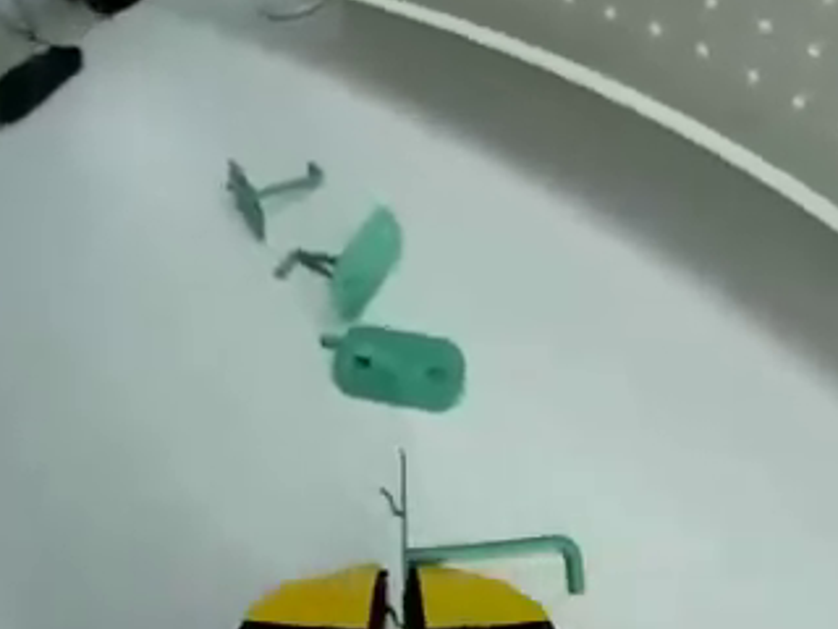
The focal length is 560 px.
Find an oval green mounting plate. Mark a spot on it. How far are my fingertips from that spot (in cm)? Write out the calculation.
Where the fingertips would meet: at (441, 532), depth ≈ 12.8 cm
Oval green mounting plate: at (388, 365), depth ≈ 18.1 cm
Forward = object depth − fingertip depth = 18.1 − 12.8 = 5.3 cm
Right of the fingertips ≈ -1.3 cm
Down from the fingertips ≈ -3.6 cm
Distance = √(forward² + right² + down²) = √(5.3² + (-1.3)² + (-3.6)²) = 6.5 cm
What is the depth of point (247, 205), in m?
0.237
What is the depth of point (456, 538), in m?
0.154
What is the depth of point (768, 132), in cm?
20.4
